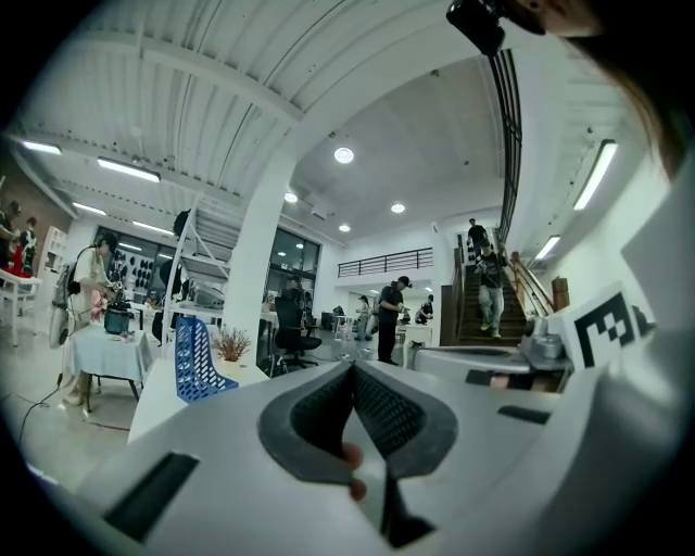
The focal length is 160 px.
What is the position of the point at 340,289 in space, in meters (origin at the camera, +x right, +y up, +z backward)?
(-0.484, -0.502, -8.363)

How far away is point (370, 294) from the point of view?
25.001ft

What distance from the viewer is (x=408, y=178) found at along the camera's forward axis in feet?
16.86

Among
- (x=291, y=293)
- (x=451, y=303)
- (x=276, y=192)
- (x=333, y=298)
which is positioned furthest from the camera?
(x=333, y=298)

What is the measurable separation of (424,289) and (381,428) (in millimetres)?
7259

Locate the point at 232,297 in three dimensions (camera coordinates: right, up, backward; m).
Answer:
(-0.838, -0.124, -1.027)

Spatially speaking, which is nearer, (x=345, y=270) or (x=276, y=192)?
(x=276, y=192)

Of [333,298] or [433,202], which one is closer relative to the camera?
[433,202]

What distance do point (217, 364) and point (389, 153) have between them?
599.5 cm

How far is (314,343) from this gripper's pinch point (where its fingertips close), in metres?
2.18

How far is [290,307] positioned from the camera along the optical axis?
2.35 meters

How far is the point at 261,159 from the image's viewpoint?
167.3 cm

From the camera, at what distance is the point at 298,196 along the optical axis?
6185mm

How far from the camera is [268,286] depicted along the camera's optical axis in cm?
641.5

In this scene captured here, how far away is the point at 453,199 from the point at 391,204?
2.57 meters

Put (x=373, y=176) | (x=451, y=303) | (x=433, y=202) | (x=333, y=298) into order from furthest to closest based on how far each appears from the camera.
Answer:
(x=333, y=298), (x=433, y=202), (x=373, y=176), (x=451, y=303)

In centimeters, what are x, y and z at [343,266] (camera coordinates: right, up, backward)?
(-31.8, 67.5, -838.6)

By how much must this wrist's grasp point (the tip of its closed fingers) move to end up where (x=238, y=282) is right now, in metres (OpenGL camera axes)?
(-0.824, 0.030, -0.955)

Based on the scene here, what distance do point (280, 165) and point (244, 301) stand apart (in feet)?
4.28

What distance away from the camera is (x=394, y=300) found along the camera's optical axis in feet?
8.45

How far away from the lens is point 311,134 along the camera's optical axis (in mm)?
1232

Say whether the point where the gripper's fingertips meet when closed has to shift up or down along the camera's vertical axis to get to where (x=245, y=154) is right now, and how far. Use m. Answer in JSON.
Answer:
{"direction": "up", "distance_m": 1.646}

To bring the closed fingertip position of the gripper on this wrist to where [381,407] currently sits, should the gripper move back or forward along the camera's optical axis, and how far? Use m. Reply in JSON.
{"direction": "back", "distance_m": 0.034}

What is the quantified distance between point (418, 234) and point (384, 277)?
2.38 metres

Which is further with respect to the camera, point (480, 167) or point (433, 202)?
point (433, 202)

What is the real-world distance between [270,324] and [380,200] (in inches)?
239.88

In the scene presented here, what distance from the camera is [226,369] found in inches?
26.45
